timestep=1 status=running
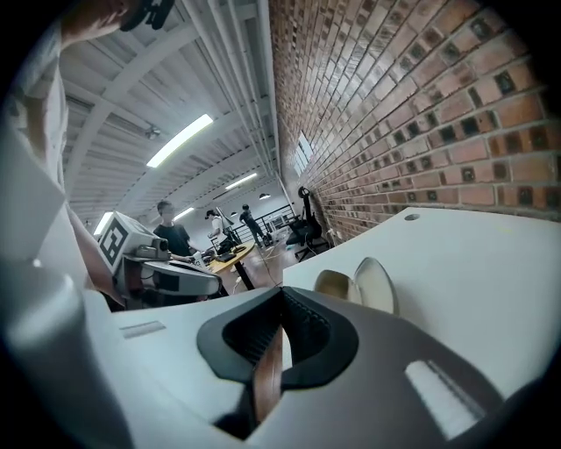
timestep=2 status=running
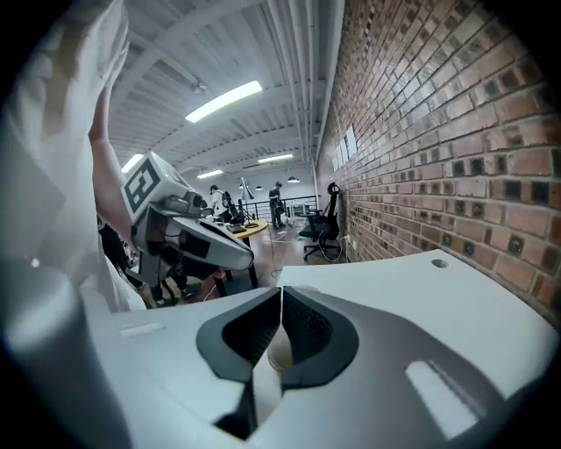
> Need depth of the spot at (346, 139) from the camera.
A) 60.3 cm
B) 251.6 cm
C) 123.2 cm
C
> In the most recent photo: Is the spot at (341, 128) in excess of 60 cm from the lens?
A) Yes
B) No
A
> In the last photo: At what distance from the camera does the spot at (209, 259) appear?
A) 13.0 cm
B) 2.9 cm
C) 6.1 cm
A
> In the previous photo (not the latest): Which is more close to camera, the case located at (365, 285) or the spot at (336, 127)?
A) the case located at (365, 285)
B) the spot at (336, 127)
A
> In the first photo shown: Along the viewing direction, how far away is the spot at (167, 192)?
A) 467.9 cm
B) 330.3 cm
B
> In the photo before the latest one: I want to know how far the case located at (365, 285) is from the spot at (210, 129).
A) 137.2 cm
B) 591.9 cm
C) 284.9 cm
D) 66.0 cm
C
